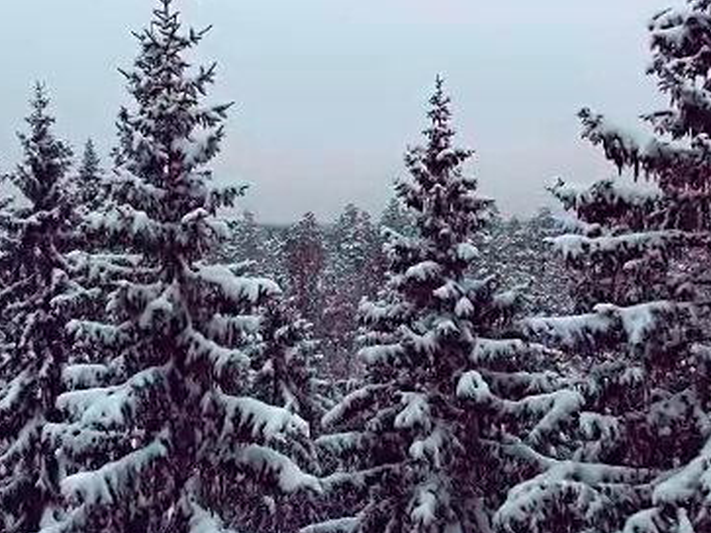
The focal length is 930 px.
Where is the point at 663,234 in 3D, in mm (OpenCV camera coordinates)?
(3388, -362, 10772)

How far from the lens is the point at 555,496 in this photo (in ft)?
34.2

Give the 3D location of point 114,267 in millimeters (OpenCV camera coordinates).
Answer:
(-3362, 16, 12797)

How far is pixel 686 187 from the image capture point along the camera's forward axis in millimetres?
10968

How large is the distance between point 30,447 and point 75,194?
5.92 metres

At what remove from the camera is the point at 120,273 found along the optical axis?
13044mm

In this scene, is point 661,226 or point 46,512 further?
point 46,512

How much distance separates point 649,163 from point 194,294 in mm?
6050

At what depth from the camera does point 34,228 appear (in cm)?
2042

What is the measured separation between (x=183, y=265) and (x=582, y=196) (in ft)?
17.5

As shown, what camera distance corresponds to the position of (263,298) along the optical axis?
12681 millimetres

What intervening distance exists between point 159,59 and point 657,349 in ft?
25.0

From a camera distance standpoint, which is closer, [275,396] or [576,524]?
[576,524]

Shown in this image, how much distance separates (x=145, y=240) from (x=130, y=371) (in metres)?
2.12

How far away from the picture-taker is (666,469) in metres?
11.0

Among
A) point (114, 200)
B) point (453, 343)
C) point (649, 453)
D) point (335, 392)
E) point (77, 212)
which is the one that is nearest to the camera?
point (649, 453)

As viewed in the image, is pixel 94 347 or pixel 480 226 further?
pixel 480 226

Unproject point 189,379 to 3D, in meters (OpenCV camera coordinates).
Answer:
(-2.31, 1.57, 12.84)

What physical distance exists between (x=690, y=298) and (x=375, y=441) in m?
7.83

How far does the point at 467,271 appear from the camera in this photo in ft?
59.8

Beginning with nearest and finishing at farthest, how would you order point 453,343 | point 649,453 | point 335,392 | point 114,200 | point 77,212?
point 649,453, point 114,200, point 453,343, point 77,212, point 335,392

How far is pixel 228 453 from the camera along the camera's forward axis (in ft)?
41.9

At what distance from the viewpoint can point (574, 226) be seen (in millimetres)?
11201
